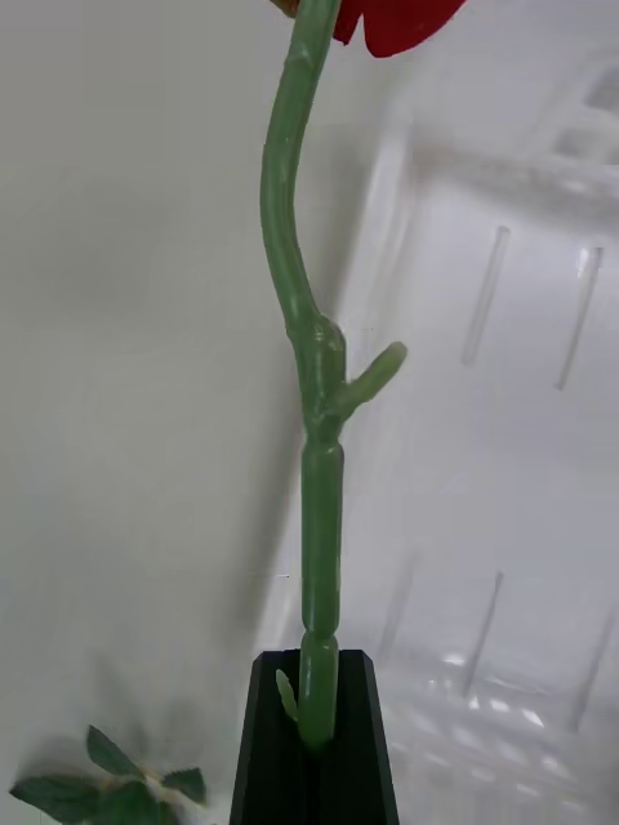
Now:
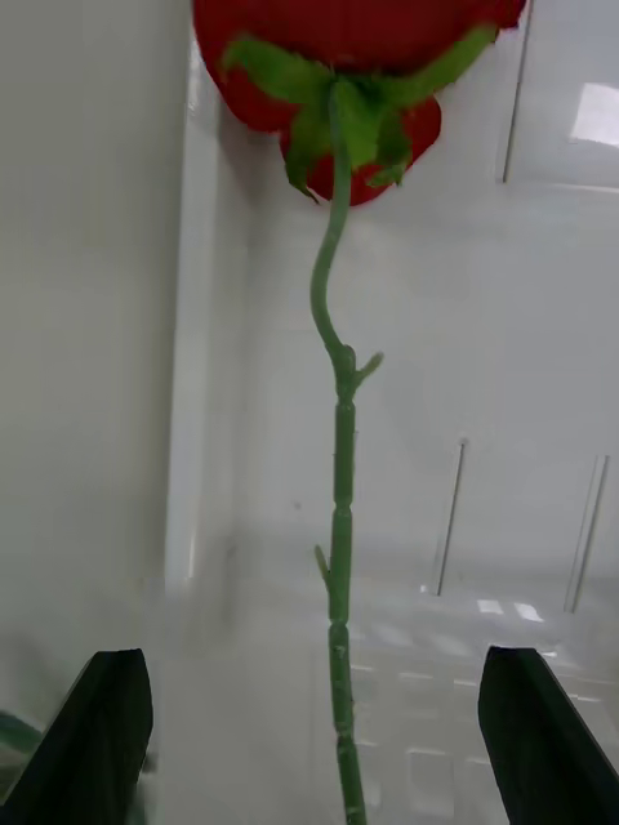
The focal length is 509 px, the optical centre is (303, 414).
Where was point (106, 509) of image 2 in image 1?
[221, 588]
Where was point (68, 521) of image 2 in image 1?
[189, 591]
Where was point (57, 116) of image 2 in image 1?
[249, 297]
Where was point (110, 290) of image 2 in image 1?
[261, 425]
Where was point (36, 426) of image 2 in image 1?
[181, 514]
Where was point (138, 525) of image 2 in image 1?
[244, 605]
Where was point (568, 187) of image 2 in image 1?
out of view
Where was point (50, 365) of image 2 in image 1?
[203, 471]
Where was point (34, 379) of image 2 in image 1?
[188, 479]
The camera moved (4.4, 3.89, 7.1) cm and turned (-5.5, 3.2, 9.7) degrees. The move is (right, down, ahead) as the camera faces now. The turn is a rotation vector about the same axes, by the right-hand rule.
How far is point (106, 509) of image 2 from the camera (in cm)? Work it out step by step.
Same point in image 1: (221, 588)
Lens distortion: small
Corrected for the turn = (221, 588) rotated by (5.5, -3.2, -9.7) degrees = (220, 550)
Parallax in x = 220 - 106 = 114 px
Pixels from centre = 220 - 303 = -83 px
Depth = (focal length · move right - pixels from centre · move ahead) / parallax = (509 · 4.4 - (-83) · 7.1) / 114 = (2239.6 - (-589.3)) / 114 = 2828.9 / 114 = 24.8 cm
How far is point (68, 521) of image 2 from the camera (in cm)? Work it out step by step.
Same point in image 1: (189, 591)
Lens distortion: small
Corrected for the turn = (189, 591) rotated by (5.5, -3.2, -9.7) degrees = (190, 558)
Parallax in x = 190 - 68 = 122 px
Pixels from centre = 190 - 303 = -113 px
Depth = (focal length · move right - pixels from centre · move ahead) / parallax = (509 · 4.4 - (-113) · 7.1) / 122 = (2239.6 - (-802.3)) / 122 = 3041.9 / 122 = 24.9 cm
